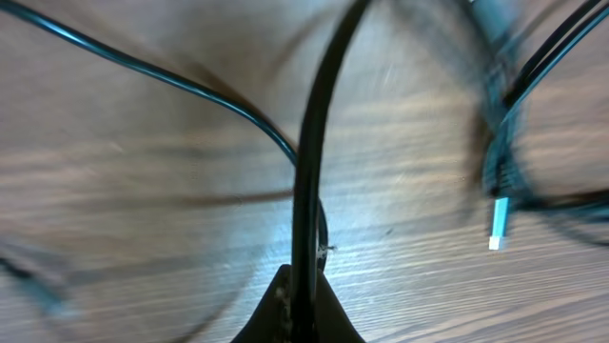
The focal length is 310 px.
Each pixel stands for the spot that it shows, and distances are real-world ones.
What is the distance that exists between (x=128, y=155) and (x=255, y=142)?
6.2cm

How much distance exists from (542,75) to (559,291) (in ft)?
0.533

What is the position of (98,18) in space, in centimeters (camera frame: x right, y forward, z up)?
(-8.6, 12.7, 6.4)

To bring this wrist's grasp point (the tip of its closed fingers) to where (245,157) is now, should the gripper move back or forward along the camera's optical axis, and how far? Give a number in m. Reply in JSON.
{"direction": "forward", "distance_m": 0.062}

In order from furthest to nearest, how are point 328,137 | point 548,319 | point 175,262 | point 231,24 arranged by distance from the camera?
point 548,319
point 175,262
point 328,137
point 231,24

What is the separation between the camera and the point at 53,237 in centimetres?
16.5

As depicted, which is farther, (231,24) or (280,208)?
(280,208)

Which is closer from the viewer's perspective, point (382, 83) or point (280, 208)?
point (382, 83)

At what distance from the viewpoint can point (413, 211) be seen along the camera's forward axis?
0.181 metres

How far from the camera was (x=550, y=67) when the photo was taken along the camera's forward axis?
0.154 metres

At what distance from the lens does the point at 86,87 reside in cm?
13.7

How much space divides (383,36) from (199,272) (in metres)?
0.162

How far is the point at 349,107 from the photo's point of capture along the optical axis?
0.152 metres

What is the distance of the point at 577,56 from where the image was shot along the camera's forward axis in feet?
0.502

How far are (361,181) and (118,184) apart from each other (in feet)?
0.414

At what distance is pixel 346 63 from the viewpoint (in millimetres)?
144

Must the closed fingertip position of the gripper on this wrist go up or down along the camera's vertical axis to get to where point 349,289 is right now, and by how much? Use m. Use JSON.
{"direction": "down", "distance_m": 0.042}

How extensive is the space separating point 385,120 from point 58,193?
0.170 metres

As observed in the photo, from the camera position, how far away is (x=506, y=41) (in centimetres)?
14.7

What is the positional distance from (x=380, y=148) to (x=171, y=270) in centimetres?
13.8

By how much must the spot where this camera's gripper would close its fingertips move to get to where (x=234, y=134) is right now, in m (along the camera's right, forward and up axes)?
(-0.034, 0.057, 0.052)

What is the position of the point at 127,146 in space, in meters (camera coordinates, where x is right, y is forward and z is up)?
(-0.086, 0.149, 0.013)

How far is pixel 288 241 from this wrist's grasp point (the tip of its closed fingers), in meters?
0.085

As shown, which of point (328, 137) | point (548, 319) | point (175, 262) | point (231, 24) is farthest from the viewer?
point (548, 319)

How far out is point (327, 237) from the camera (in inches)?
7.16

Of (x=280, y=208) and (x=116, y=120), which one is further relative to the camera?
(x=280, y=208)

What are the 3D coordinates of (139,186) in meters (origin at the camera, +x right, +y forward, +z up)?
(-0.085, 0.158, -0.007)
